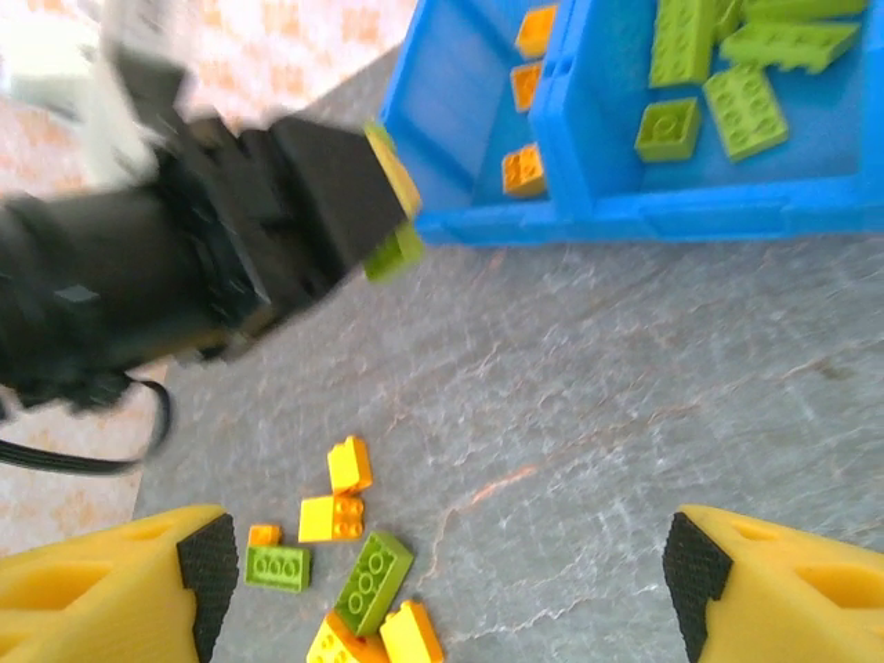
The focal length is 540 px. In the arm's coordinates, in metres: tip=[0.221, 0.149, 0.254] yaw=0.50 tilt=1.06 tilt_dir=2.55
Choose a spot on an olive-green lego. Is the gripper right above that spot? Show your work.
Olive-green lego: pixel (811, 47)
Going straight down, the gripper lands at: (756, 558)
Error right in the picture ≈ 0.092 m
Error up in the picture ≈ 0.269 m
Picture right, in the arm's axes = (cos(yaw), sin(yaw)) = (cos(0.50), sin(0.50)) = (0.878, 0.479)
Picture up, in the arm's axes = (-sin(yaw), cos(yaw)) = (-0.479, 0.878)
Move = error right × picture right + error up × picture up = 0.092 × (0.878, 0.479) + 0.269 × (-0.479, 0.878) = (-0.048, 0.280) m
New position = tip + move = (0.221, 0.149) + (-0.048, 0.280) = (0.173, 0.429) m
Distance to move = √((-0.048)² + 0.280²) = 0.284 m
Lined up (within 0.02 m)? 0.284 ≥ 0.02, so no
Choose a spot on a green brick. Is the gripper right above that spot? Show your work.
Green brick: pixel (683, 62)
Going straight down, the gripper lands at: (756, 558)
Error right in the picture ≈ 0.028 m (measured in the arm's xy plane; from this camera angle, the point appears left of the landing spot)
Error up in the picture ≈ 0.296 m
Picture right, in the arm's axes = (cos(yaw), sin(yaw)) = (cos(0.50), sin(0.50)) = (0.878, 0.479)
Picture up, in the arm's axes = (-sin(yaw), cos(yaw)) = (-0.479, 0.878)
Move = error right × picture right + error up × picture up = 0.028 × (0.878, 0.479) + 0.296 × (-0.479, 0.878) = (-0.117, 0.273) m
New position = tip + move = (0.221, 0.149) + (-0.117, 0.273) = (0.104, 0.422) m
Distance to move = √((-0.117)² + 0.273²) = 0.297 m
Lined up (within 0.02 m)? 0.297 ≥ 0.02, so no
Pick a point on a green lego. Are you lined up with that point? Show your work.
Green lego: pixel (747, 113)
Going straight down, the gripper lands at: (756, 558)
Error right in the picture ≈ 0.053 m
Error up in the picture ≈ 0.251 m
Picture right, in the arm's axes = (cos(yaw), sin(yaw)) = (cos(0.50), sin(0.50)) = (0.878, 0.479)
Picture up, in the arm's axes = (-sin(yaw), cos(yaw)) = (-0.479, 0.878)
Move = error right × picture right + error up × picture up = 0.053 × (0.878, 0.479) + 0.251 × (-0.479, 0.878) = (-0.074, 0.246) m
New position = tip + move = (0.221, 0.149) + (-0.074, 0.246) = (0.147, 0.395) m
Distance to move = √((-0.074)² + 0.246²) = 0.257 m
Lined up (within 0.02 m)? 0.257 ≥ 0.02, so no
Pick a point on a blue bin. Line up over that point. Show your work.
Blue bin: pixel (449, 116)
Going straight down, the gripper lands at: (756, 558)
Error right in the picture ≈ -0.144 m
Error up in the picture ≈ 0.337 m
Picture right, in the arm's axes = (cos(yaw), sin(yaw)) = (cos(0.50), sin(0.50)) = (0.878, 0.479)
Picture up, in the arm's axes = (-sin(yaw), cos(yaw)) = (-0.479, 0.878)
Move = error right × picture right + error up × picture up = -0.144 × (0.878, 0.479) + 0.337 × (-0.479, 0.878) = (-0.288, 0.227) m
New position = tip + move = (0.221, 0.149) + (-0.288, 0.227) = (-0.067, 0.376) m
Distance to move = √((-0.288)² + 0.227²) = 0.367 m
Lined up already (within 0.02 m)? 0.367 ≥ 0.02, so no
